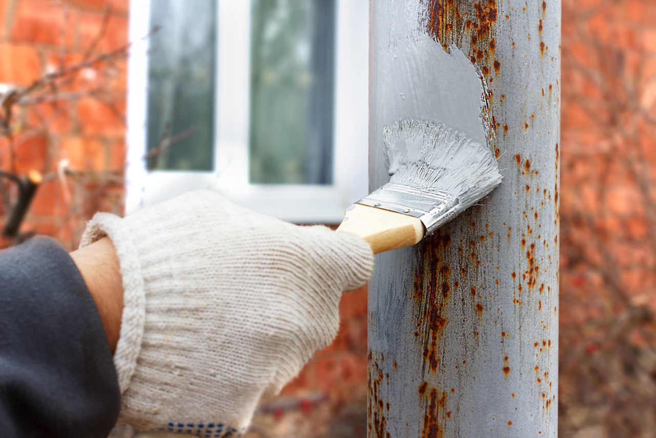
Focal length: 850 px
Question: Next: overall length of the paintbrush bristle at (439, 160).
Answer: 7.0 cm

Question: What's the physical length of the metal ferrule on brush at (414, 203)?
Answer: 4.9 cm

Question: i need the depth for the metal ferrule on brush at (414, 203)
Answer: 46.5 cm

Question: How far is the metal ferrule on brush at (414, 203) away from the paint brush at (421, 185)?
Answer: 1.7 cm

